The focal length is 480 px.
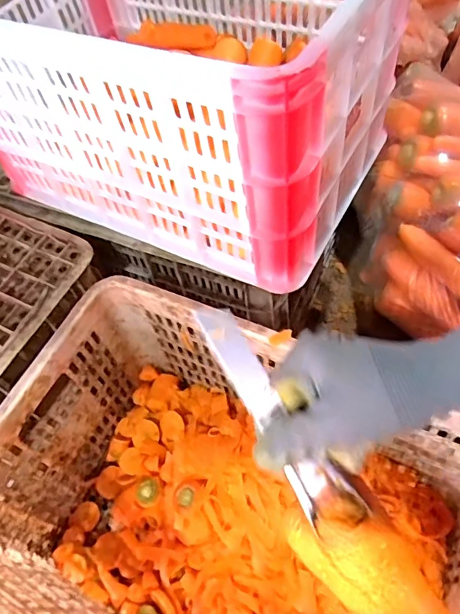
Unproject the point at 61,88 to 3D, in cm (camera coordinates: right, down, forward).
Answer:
(-17.7, -22.8, 48.5)

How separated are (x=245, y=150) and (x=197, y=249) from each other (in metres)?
0.205

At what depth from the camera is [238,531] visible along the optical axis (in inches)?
22.99

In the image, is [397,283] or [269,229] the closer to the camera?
[269,229]

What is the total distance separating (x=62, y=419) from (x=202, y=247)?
28.6cm

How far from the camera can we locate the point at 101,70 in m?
0.429

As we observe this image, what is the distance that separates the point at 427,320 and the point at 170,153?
0.475 metres

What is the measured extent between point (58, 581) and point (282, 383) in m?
0.498

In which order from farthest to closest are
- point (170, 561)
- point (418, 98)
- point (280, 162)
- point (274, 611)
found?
point (418, 98)
point (170, 561)
point (274, 611)
point (280, 162)

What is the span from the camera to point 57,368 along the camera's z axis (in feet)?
1.862

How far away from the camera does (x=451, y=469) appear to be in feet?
1.859

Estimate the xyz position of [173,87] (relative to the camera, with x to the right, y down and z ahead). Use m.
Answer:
(-0.050, -0.191, 0.405)

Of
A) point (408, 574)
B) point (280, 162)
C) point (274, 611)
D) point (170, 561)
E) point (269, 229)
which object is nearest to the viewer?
point (408, 574)

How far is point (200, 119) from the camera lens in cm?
42.4

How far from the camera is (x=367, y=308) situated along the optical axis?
2.768ft

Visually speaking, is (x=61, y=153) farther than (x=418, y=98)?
No

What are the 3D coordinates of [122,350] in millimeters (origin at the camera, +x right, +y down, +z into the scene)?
(-158, 62, 696)

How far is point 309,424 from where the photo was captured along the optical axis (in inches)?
11.46

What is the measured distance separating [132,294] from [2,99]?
27.9 cm

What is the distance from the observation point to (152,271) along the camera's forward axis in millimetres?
712

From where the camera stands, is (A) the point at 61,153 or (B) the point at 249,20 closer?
(A) the point at 61,153

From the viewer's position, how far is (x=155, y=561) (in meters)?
0.640

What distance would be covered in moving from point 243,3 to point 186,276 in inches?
15.17
